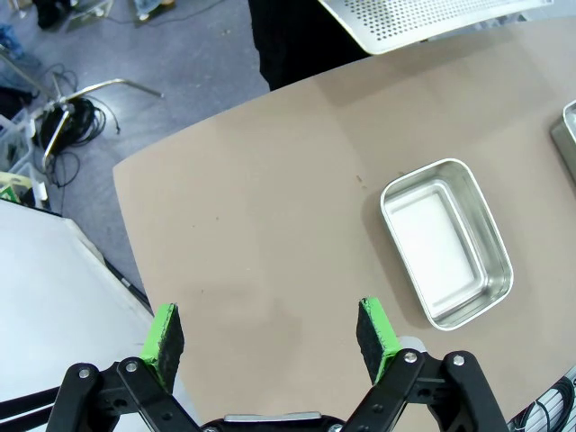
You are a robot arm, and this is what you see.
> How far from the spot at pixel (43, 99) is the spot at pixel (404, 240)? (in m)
2.053m
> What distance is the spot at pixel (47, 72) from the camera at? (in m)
1.610m
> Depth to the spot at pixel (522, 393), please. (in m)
0.336m
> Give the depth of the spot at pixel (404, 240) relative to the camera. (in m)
0.392m
